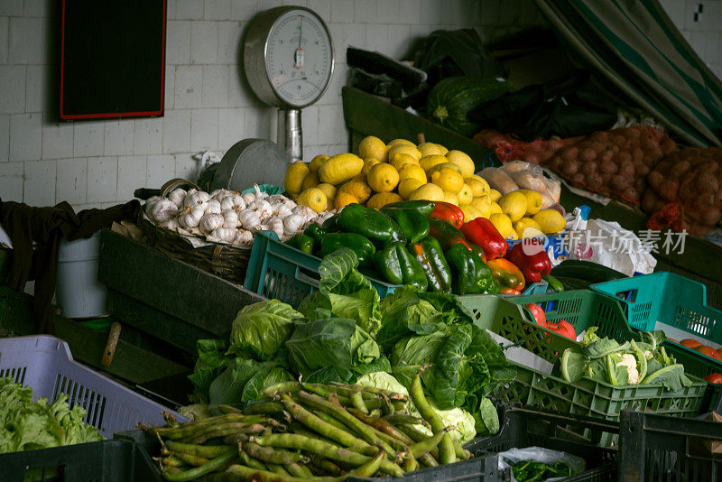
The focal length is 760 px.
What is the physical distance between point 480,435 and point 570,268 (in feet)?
5.74

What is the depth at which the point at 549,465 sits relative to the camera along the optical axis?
2129 mm

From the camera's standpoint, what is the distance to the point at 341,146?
6289 mm

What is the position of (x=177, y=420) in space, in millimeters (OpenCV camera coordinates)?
(-509, 497, 2104)

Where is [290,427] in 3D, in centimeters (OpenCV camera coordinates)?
(-17, 43, 177)

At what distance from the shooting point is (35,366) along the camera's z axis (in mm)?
2514

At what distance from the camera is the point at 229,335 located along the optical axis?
2.94 metres

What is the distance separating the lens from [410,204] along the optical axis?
3.38 m

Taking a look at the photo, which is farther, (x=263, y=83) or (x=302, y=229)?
(x=263, y=83)

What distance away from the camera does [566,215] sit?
4535 millimetres

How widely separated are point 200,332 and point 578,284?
5.85 ft

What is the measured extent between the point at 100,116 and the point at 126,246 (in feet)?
4.88

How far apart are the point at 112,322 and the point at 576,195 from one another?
340 cm

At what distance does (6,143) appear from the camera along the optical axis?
4309 millimetres

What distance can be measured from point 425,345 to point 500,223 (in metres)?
1.81

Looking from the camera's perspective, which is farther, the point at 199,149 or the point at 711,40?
the point at 711,40

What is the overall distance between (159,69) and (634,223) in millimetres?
3454

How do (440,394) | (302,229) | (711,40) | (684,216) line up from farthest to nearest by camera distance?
(711,40), (684,216), (302,229), (440,394)

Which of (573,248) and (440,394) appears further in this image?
(573,248)

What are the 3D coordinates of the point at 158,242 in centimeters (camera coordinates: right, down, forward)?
(-90, 1, 336)

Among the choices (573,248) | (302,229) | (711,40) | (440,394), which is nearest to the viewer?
(440,394)

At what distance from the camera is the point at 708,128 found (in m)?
5.72

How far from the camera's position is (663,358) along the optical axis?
8.86 ft
